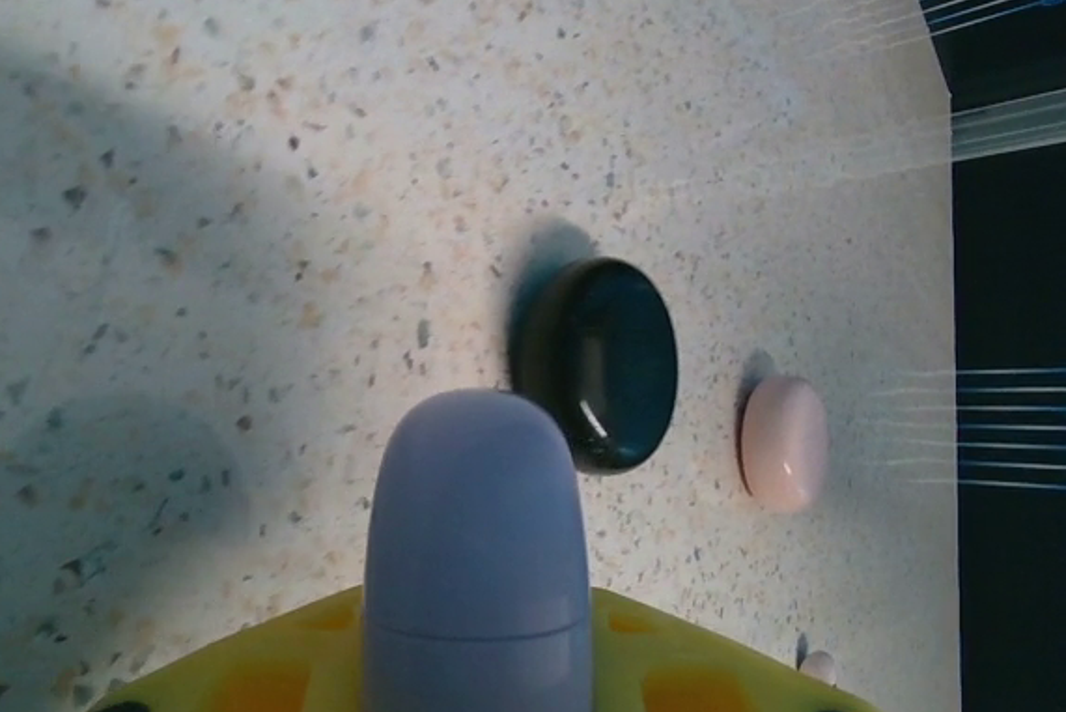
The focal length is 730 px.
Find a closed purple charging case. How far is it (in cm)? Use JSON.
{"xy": [475, 606], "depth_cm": 5.7}
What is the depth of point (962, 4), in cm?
60.2
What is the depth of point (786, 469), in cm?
24.5
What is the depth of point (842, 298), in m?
0.374
